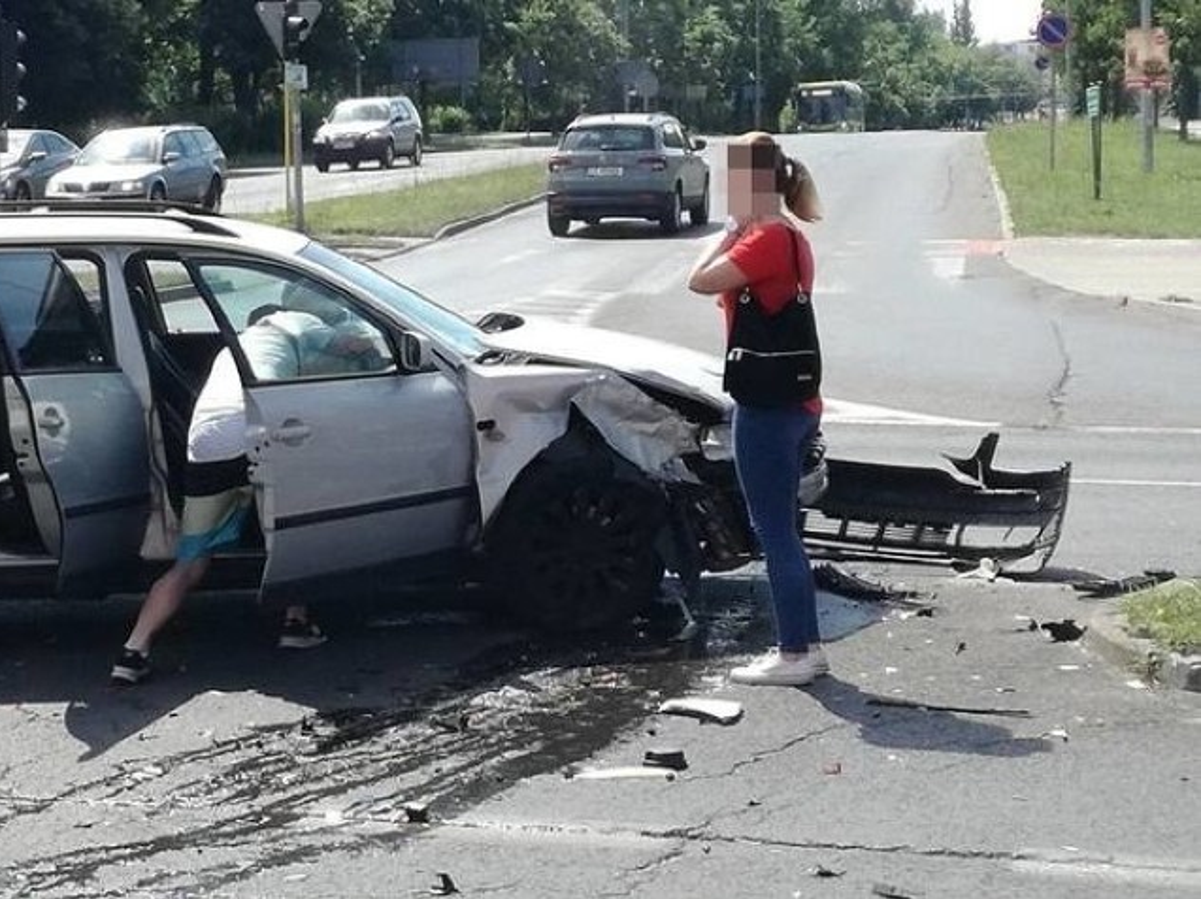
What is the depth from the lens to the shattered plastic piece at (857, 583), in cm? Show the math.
Edges: (811, 565), (902, 599)
Physical size across the line of sight ≈ 39.4 cm
Size in pixels = √((902 - 811)² + (599 - 565)²) = 97 px
Focal length ≈ 2200 px
Distance = focal length × physical size / size in pixels = 2200 × 39.4 / 97 = 893.6 cm
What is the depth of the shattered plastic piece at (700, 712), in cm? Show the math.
Edges: (661, 703), (743, 715)
Physical size across the line of sight ≈ 26.6 cm
Size in pixels = √((743 - 661)² + (715 - 703)²) = 83 px
Distance = focal length × physical size / size in pixels = 2200 × 26.6 / 83 = 705.1 cm
